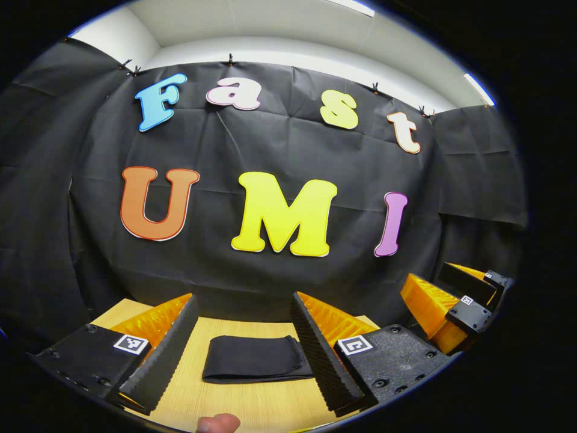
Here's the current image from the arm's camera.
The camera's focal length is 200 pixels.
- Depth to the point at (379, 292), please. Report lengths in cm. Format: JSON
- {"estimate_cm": 70.0}
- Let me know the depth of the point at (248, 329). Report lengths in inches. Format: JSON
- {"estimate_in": 21.2}
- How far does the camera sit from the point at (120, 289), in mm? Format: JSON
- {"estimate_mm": 431}
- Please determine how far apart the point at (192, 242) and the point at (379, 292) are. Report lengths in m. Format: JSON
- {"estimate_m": 0.758}
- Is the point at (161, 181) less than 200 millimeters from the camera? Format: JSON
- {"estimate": false}
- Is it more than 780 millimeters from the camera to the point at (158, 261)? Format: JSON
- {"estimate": false}
